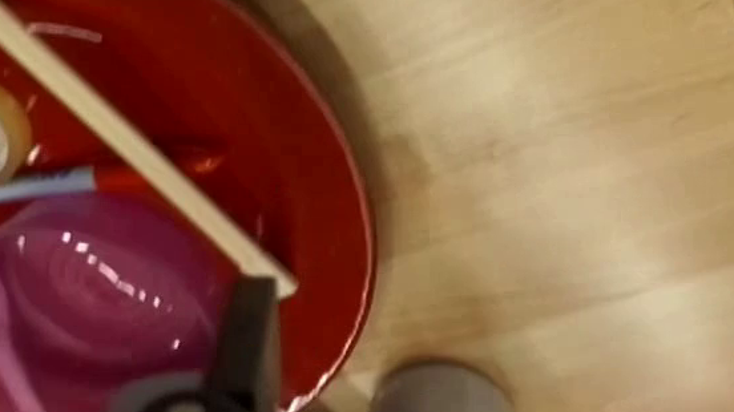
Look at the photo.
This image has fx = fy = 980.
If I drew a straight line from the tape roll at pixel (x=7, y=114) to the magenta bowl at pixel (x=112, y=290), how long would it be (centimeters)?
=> Roughly 8.8 centimetres.
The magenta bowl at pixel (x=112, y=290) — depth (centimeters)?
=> Roughly 42.0 centimetres.
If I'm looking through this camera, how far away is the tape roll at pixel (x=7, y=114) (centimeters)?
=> Roughly 37.9 centimetres.
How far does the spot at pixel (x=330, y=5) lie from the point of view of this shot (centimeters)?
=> Roughly 34.9 centimetres.
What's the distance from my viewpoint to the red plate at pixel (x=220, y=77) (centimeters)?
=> Roughly 35.7 centimetres.
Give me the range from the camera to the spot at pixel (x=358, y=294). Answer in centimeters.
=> Roughly 38.3 centimetres.
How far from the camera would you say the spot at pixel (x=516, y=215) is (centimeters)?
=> Roughly 38.5 centimetres.
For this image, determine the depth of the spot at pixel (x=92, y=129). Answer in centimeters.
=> Roughly 36.5 centimetres.
